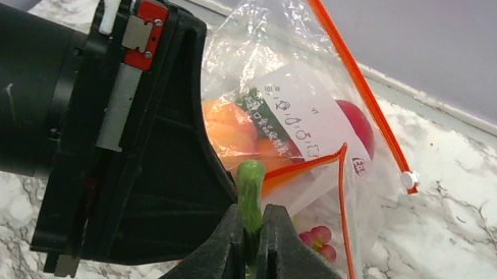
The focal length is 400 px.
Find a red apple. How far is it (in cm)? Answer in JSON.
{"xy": [353, 114], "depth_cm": 36.0}
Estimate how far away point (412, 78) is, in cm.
52.5
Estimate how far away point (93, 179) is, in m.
0.141
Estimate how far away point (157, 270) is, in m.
0.418
